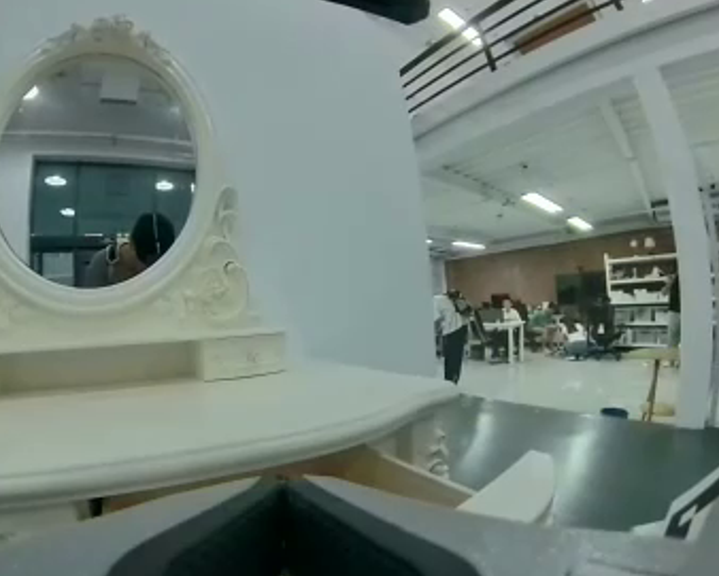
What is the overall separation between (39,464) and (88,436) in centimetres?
6.8

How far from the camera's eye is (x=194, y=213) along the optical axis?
1.930ft

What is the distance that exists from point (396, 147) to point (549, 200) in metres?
5.090

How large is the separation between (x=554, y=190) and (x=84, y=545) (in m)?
6.087

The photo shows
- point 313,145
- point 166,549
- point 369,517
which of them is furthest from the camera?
point 313,145

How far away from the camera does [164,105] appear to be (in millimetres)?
603

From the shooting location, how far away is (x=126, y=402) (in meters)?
0.328

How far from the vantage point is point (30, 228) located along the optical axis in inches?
15.91

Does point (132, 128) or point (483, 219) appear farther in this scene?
point (483, 219)

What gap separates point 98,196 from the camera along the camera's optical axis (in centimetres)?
50.4

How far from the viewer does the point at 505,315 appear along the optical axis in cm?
568.1

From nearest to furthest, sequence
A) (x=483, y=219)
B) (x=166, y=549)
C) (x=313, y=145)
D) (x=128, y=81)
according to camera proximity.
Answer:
1. (x=166, y=549)
2. (x=128, y=81)
3. (x=313, y=145)
4. (x=483, y=219)

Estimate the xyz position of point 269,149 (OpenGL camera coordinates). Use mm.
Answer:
(-210, 348, -750)

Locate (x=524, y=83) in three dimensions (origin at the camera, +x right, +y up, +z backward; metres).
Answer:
(1.471, 1.737, -2.538)

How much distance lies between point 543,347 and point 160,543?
6.732 m

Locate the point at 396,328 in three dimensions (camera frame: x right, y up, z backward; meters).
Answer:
(0.112, -0.119, -0.969)

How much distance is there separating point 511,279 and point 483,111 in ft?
11.958

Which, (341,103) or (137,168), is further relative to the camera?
(341,103)

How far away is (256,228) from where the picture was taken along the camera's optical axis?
2.284 feet

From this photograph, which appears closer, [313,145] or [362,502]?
[362,502]

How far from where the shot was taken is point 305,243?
783 millimetres

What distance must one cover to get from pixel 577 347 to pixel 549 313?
780mm

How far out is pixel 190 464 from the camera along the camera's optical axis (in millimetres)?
207
